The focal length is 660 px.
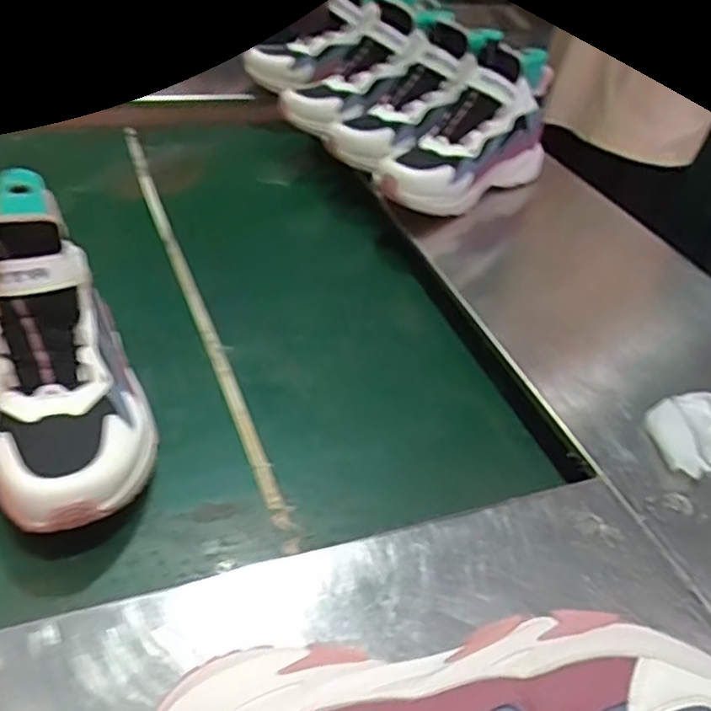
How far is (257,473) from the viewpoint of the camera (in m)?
0.49

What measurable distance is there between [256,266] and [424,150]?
0.23 meters

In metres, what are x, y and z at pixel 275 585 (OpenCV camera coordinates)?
(-0.047, 0.135, 0.386)

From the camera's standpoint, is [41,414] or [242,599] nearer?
[242,599]

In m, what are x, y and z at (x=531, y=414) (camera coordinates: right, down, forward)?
(0.147, 0.050, 0.548)

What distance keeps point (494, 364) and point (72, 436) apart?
35.6cm

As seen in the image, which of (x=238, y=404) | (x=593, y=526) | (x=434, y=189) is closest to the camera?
(x=593, y=526)

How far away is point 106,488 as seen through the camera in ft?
1.36

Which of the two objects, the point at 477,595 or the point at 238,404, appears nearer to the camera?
the point at 477,595

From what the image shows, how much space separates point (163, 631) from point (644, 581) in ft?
0.96

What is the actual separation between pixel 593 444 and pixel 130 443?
13.27 inches

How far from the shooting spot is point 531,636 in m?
0.28

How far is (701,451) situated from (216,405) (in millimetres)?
381

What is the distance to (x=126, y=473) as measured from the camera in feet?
1.41

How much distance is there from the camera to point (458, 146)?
731mm

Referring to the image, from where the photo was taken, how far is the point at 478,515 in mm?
435

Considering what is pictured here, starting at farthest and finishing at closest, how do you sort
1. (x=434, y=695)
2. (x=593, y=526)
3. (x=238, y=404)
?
(x=238, y=404) → (x=593, y=526) → (x=434, y=695)

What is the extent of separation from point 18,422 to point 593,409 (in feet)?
1.40

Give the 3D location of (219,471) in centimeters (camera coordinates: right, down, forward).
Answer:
(-10.2, 8.7, 49.1)

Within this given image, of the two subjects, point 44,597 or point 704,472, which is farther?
point 704,472

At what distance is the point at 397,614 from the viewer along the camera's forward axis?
38.5 centimetres

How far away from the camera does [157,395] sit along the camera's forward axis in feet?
1.79

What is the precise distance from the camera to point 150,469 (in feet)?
1.51
